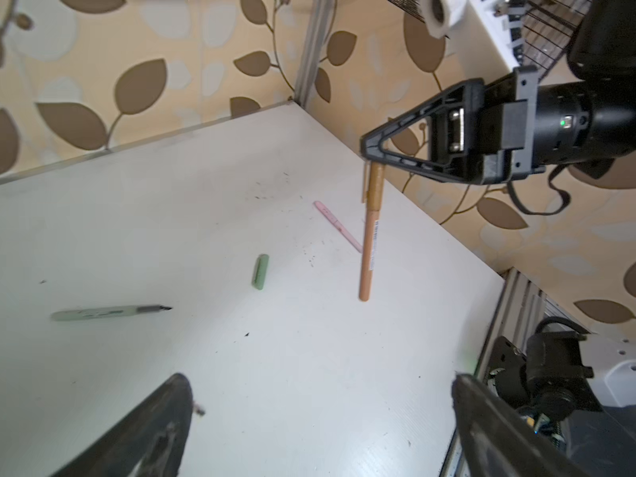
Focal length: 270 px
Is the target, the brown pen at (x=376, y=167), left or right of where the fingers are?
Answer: Right.
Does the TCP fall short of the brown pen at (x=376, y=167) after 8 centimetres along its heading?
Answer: Yes.
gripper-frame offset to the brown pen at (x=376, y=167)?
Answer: Right: 4.3 centimetres, up: 3.8 centimetres, forward: 15.3 centimetres.
